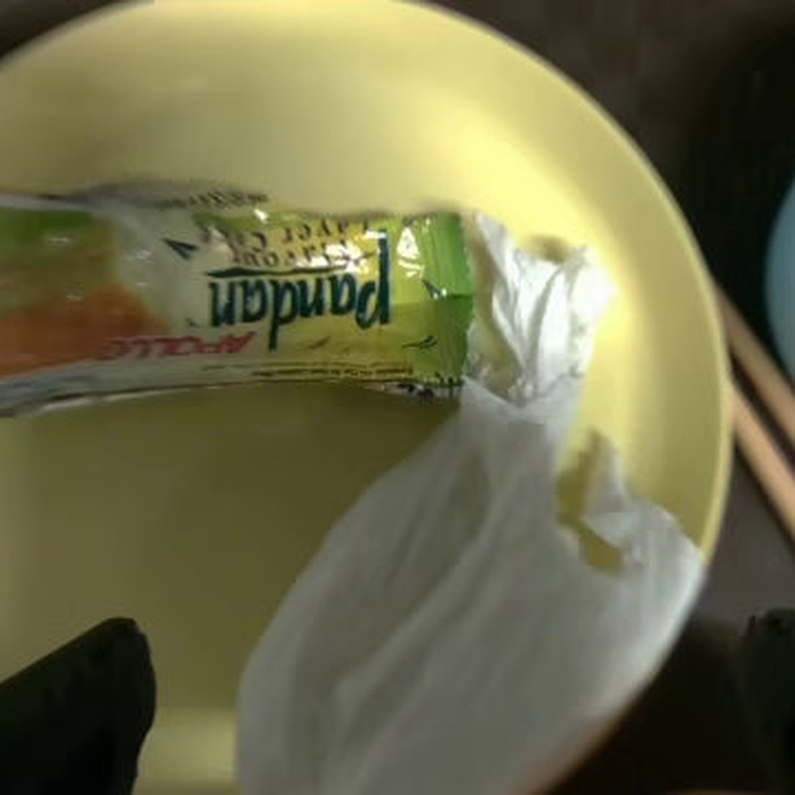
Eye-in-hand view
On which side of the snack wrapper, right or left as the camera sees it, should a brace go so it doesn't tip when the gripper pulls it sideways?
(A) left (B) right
B
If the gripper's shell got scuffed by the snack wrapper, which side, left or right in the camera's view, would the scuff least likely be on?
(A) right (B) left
A
